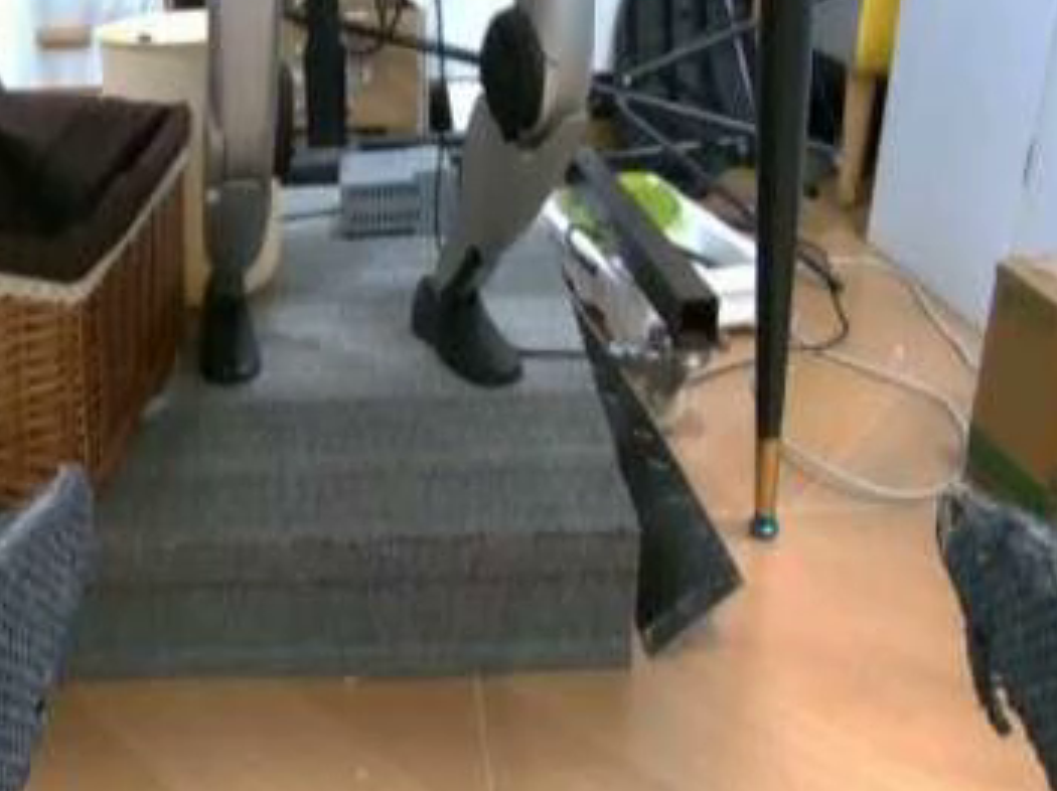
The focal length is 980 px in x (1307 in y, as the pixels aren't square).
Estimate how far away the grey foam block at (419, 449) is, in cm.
106.4
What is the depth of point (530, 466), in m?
1.02
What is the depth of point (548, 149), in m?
1.01
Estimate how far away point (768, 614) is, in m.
1.02
